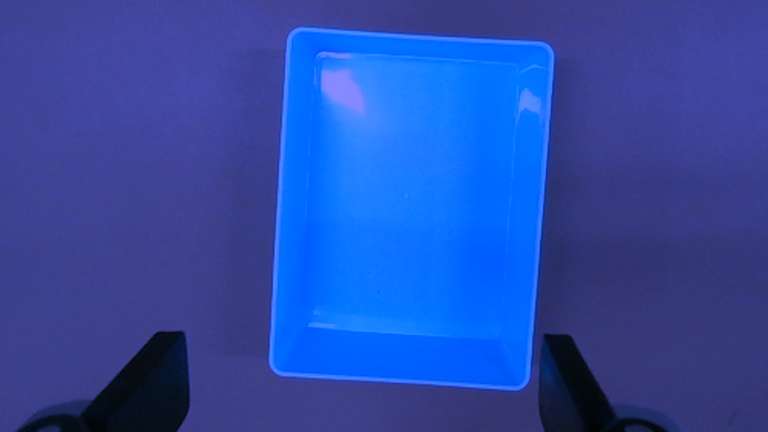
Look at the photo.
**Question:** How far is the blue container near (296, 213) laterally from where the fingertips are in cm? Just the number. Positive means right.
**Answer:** -9.5

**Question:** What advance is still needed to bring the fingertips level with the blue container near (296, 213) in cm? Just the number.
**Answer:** 43.5

